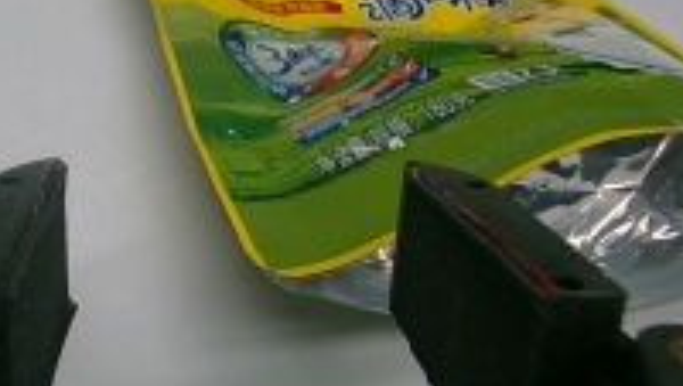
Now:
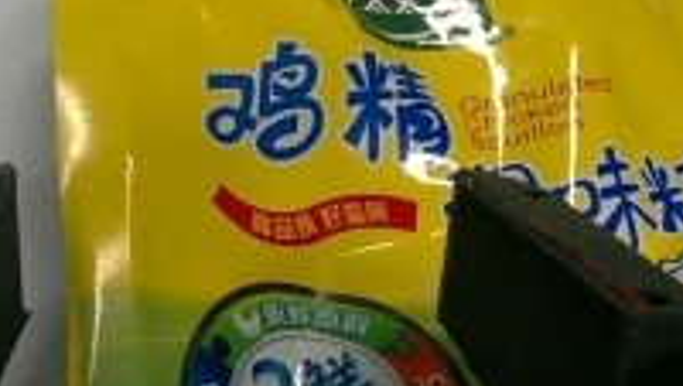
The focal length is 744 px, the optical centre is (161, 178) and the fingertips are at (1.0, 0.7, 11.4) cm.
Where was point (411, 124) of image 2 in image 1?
out of view
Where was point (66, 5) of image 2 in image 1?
out of view
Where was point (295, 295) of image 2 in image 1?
[277, 28]
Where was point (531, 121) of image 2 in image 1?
out of view
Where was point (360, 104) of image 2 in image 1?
out of view
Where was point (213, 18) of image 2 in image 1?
out of view
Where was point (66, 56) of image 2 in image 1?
out of view
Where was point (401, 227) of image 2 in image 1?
[333, 12]
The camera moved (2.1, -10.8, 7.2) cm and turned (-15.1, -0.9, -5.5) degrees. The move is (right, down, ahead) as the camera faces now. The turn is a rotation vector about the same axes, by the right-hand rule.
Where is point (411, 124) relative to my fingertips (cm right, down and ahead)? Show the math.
Match in image 1: out of view, so can't triangulate
Depth by eye ≈ 13.4 cm
Right of the camera = (x − centre x) × depth / focal length = (411 − 161) × 13.4 / 744 = 4.5 cm
Down from the camera = (y − centre y) × depth / focal length = (124 − 178) × 13.4 / 744 = -1.0 cm
Offset = (right, down, depth) − fingertips = (4.5, -1.0, 13.4) − (1.0, 0.7, 11.4) = (3.5, -1.7, 2.0) cm
Would closing now pinch that exact spot? no
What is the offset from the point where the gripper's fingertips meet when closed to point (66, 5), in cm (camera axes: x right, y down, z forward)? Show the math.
Match in image 1: out of view, so can't triangulate
Depth by eye ≈ 12.8 cm
Right of the camera = (x − centre x) × depth / focal length = (66 − 161) × 12.8 / 744 = -1.6 cm
Down from the camera = (y − centre y) × depth / focal length = (5 − 178) × 12.8 / 744 = -3.0 cm
Offset = (right, down, depth) − fingertips = (-1.6, -3.0, 12.8) − (1.0, 0.7, 11.4) = (-2.6, -3.7, 1.4) cm
Would closing now pinch that exact spot? no
